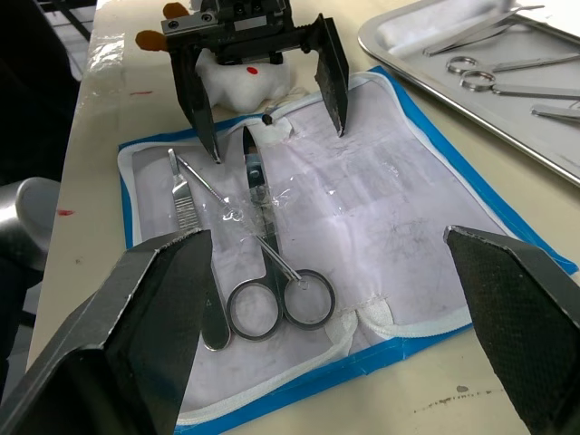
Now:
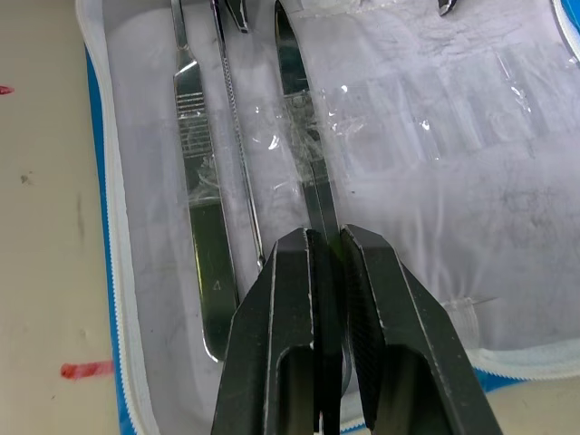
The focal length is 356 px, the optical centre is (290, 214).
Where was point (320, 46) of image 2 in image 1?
[265, 162]
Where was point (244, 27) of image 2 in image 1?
[218, 160]
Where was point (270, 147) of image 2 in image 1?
[237, 219]
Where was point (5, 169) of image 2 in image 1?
[66, 258]
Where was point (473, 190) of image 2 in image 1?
[373, 228]
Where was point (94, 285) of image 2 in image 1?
hidden
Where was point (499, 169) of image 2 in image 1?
[388, 213]
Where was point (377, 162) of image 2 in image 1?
[307, 220]
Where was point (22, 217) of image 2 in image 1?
[75, 286]
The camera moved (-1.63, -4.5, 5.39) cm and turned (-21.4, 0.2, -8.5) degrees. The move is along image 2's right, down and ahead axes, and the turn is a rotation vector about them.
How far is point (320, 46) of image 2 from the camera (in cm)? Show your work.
In image 1: (265, 162)
Lens distortion: small
Corrected for the turn = (265, 162) rotated by (21.4, -0.2, 8.5) degrees = (280, 7)
Parallax in x = 280 - 320 = -40 px
Pixels from centre = 280 - 290 = -10 px
Depth = (focal length * move right - pixels from centre * move ahead) / parallax = (356 * (-1.63) - (-10) * 5.39) / (-40) = (-580.28 - (-53.9)) / (-40) = -526.38 / (-40) = 13.2 cm
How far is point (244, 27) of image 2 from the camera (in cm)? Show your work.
In image 1: (218, 160)
Lens distortion: small
Corrected for the turn = (218, 160) rotated by (21.4, -0.2, 8.5) degrees = (227, -4)
Parallax in y = -4 - 27 = -31 px
Pixels from centre = -4 - 214 = -218 px
Depth = (focal length * move down - pixels from centre * move ahead) / parallax = (356 * (-4.5) - (-218) * 5.39) / (-31) = (-1602 - (-1175.02)) / (-31) = -426.98 / (-31) = 13.8 cm
